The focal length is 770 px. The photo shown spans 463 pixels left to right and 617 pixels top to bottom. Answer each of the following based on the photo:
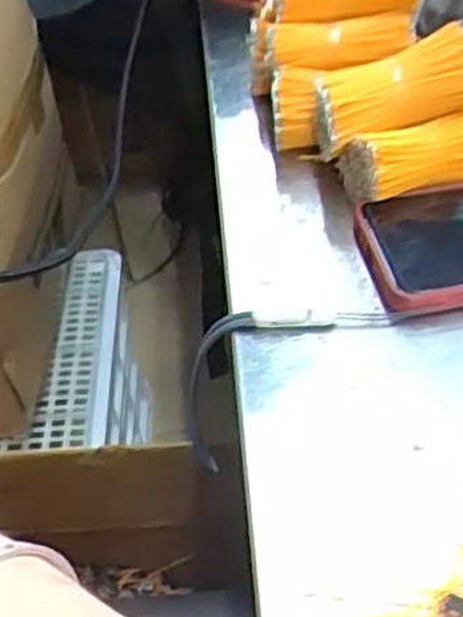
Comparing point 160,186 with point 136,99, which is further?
point 160,186

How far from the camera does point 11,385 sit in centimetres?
81.3

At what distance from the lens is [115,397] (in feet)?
3.295

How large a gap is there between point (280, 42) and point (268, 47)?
0.037ft

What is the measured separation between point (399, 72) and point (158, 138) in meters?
1.044

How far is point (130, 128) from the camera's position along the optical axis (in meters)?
1.437

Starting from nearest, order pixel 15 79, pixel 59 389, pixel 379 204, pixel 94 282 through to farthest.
pixel 379 204 < pixel 15 79 < pixel 59 389 < pixel 94 282

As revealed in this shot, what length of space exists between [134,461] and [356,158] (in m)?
0.453

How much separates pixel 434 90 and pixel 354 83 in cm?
4.1

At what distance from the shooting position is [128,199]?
5.555 feet

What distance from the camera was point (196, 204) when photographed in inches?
63.42

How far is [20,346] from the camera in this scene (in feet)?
2.753

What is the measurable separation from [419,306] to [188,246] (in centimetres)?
133.1

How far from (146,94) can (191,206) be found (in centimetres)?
36.7

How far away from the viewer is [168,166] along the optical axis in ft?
4.960

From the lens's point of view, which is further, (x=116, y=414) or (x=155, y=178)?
(x=155, y=178)

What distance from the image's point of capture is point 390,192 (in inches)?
15.51

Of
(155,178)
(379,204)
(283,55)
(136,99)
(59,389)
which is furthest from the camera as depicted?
(155,178)

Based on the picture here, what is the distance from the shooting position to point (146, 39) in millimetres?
1098

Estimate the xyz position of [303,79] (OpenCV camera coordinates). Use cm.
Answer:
(4.0, -12.5, 43.9)

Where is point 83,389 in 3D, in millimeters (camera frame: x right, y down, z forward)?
(-178, 98, 931)

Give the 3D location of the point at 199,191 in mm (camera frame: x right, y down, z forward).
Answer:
(-63, -230, 1570)

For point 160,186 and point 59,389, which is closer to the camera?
point 59,389
